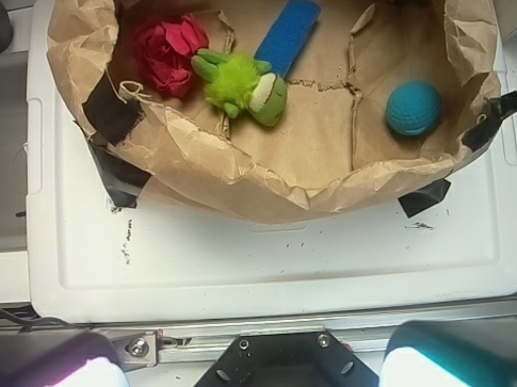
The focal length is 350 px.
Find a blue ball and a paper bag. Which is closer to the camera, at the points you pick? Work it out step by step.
Blue ball: pixel (414, 110), depth ≈ 25.0 cm
Paper bag: pixel (237, 177), depth ≈ 15.7 cm
Depths: 15.7 < 25.0
Closer to the camera: paper bag
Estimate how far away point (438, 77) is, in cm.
27.1
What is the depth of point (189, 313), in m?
0.278
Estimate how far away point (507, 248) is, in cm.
27.4
